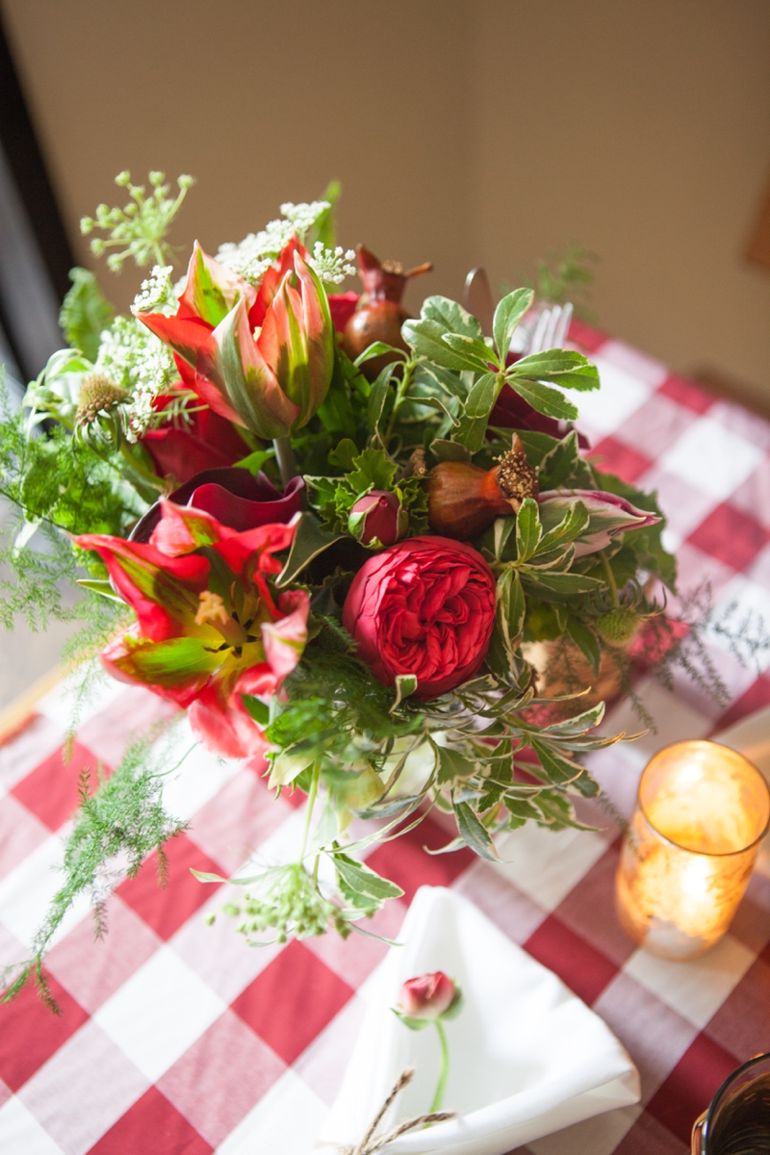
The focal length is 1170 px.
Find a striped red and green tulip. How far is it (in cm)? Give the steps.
Pixel: (206, 620)
Endpoints: (162, 502), (256, 752)
Apparent size = √((256 − 162)² + (752 − 502)²) = 267 px
Actual size ≈ 9.4 cm
Depth = focal length × actual size / apparent size = 1170 × 9.4 / 267 = 41.2 cm
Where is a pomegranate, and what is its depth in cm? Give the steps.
Pixel: (379, 310)
Endpoints: (366, 376), (388, 261)
Apparent size = √((388 − 366)² + (376 − 261)²) = 117 px
Actual size ≈ 5.1 cm
Depth = focal length × actual size / apparent size = 1170 × 5.1 / 117 = 51.0 cm
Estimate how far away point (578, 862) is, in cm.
58.0
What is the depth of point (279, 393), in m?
0.429
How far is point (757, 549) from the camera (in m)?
0.697
